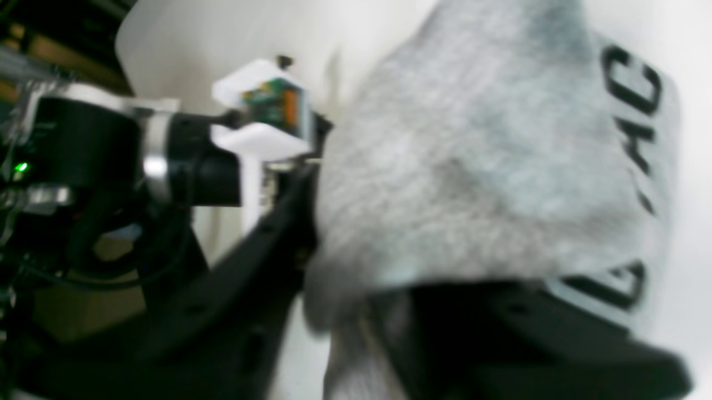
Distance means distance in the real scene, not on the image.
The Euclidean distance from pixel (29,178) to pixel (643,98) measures 0.339 meters.
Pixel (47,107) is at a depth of 0.157 meters.
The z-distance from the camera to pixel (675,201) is 0.165 meters.
